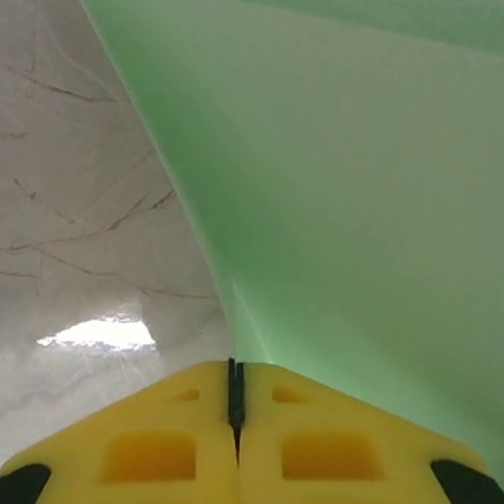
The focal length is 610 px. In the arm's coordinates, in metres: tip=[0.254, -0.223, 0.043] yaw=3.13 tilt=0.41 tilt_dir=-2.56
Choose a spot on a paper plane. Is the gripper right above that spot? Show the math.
Paper plane: at (411, 229)
Going straight down, the gripper lands at: (188, 320)
Gap right in the picture ~ 0.048 m
Gap up in the picture ~ 0.014 m
Picture right, in the arm's axes = (cos(yaw), sin(yaw)) = (cos(3.13), sin(3.13)) = (-1.000, 0.012)
Picture up, in the arm's axes = (-sin(yaw), cos(yaw)) = (-0.012, -1.000)
Move = gap right * picture right + gap up * picture up = 0.048 * (-1.000, 0.012) + 0.014 * (-0.012, -1.000) = (-0.048, -0.013) m
New position = tip + move = (0.254, -0.223) + (-0.048, -0.013) = (0.206, -0.236) m
Length of the move = sqrt((-0.048)**2 + (-0.013)**2) = 0.050 m
Lined up (within 0.02 m)? 0.050 >= 0.02, so no
